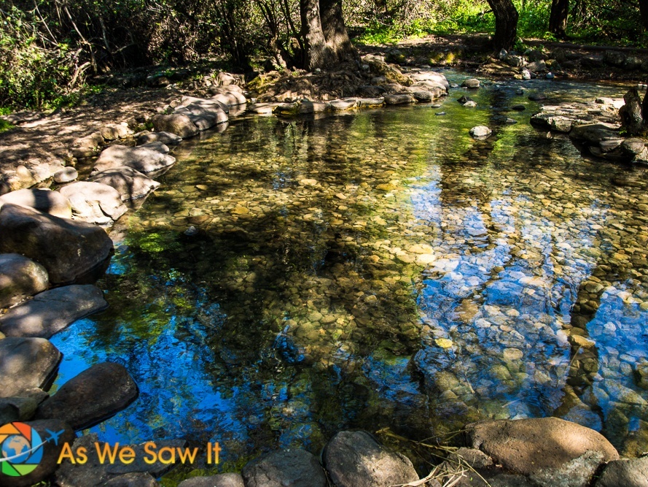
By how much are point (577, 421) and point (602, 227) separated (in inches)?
121

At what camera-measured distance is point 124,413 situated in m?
3.07

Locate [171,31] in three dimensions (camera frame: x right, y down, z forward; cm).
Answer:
(-451, -627, 1481)

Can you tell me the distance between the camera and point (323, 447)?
2.82m

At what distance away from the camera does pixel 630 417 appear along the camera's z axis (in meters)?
2.97

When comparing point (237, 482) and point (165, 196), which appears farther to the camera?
point (165, 196)

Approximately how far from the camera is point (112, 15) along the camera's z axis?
13.7 m

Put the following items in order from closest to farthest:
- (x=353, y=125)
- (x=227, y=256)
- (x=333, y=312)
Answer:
(x=333, y=312) < (x=227, y=256) < (x=353, y=125)

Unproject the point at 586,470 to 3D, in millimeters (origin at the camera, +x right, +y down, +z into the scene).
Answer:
(1324, 1143, 2470)

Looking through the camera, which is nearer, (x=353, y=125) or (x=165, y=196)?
(x=165, y=196)

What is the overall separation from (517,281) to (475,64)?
49.8 feet

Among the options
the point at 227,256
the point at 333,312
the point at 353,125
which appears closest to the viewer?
the point at 333,312

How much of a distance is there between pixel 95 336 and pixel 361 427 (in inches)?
85.2

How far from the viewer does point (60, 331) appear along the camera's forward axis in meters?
3.84

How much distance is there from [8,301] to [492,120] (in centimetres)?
907

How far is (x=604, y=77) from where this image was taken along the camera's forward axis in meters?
15.0

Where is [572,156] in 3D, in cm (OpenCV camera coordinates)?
(398, -139, 784)

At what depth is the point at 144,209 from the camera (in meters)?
6.11

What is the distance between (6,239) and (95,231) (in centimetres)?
75

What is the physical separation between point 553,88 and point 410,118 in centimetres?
579

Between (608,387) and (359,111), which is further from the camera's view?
(359,111)

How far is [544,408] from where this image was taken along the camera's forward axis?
10.0 feet

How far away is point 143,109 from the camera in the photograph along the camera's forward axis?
10.4m
